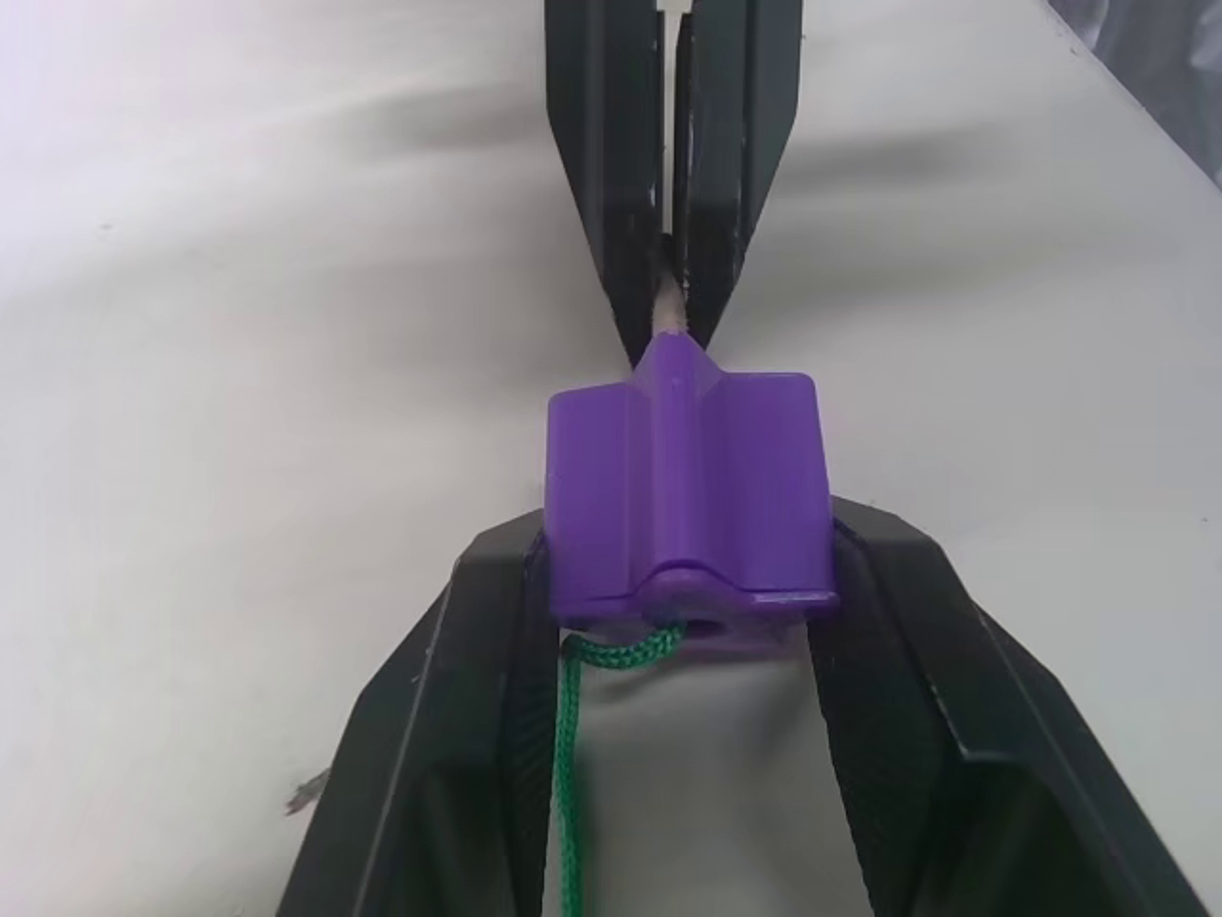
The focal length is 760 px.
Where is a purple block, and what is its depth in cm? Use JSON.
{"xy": [684, 501], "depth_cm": 7.6}
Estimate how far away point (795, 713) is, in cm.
9.4
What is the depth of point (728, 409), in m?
0.086
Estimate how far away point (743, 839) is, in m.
0.088
